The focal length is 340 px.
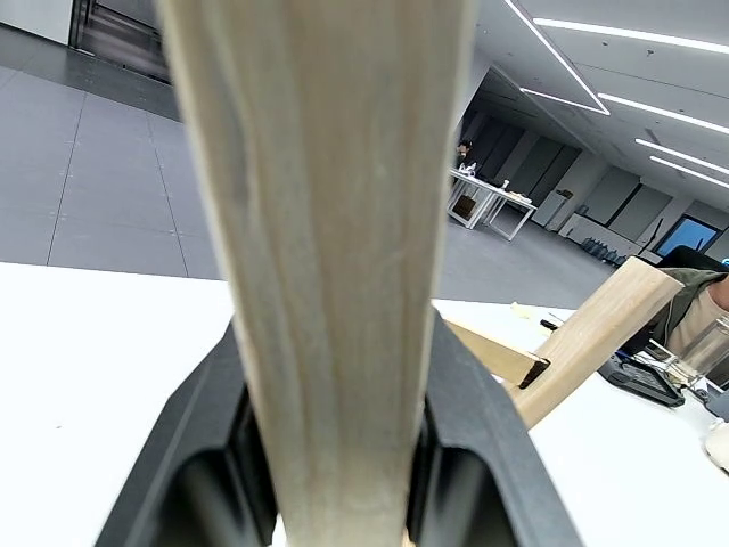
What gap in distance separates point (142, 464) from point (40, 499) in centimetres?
20.2

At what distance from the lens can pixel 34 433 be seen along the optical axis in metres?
0.200

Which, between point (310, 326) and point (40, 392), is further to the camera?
point (40, 392)

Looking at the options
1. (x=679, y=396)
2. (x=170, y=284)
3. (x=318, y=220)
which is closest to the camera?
(x=318, y=220)

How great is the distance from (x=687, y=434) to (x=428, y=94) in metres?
0.826

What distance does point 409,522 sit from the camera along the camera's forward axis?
0.065 meters

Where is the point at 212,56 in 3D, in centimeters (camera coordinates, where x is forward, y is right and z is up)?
(3.9, -1.7, 2.6)

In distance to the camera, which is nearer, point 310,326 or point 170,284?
point 310,326

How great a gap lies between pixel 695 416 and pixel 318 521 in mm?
919

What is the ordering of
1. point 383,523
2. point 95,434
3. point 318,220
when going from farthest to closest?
point 95,434, point 383,523, point 318,220

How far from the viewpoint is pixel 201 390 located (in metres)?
0.061

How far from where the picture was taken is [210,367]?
64 mm

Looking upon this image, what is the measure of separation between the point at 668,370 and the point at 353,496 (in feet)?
3.198

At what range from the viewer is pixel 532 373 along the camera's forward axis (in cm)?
22.9

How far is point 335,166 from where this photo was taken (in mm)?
44

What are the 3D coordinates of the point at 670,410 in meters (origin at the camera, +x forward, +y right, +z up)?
(0.640, 0.579, -0.235)

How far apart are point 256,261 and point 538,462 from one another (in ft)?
0.164

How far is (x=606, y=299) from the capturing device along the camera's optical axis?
0.701ft

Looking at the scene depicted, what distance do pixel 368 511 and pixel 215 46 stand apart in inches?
2.99

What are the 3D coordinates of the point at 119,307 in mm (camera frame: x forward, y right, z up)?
(304, -211, -20)

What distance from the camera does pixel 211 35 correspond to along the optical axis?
38 mm

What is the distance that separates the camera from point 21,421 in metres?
0.202
